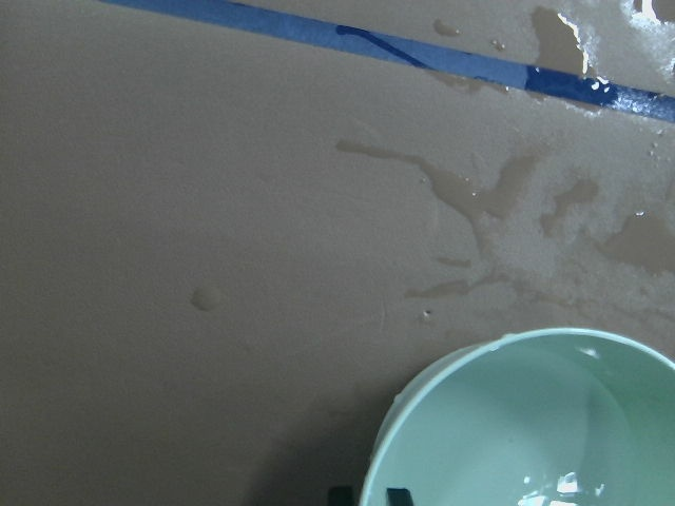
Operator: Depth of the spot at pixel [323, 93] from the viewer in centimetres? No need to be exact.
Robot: It's 18cm away.
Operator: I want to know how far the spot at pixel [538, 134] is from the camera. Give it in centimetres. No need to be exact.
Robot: That's 19cm.
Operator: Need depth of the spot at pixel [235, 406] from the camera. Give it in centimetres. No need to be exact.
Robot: Its depth is about 18cm.
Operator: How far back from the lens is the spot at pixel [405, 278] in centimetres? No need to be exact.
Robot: 18cm.
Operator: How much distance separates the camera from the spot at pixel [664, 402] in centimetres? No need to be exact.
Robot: That's 17cm.
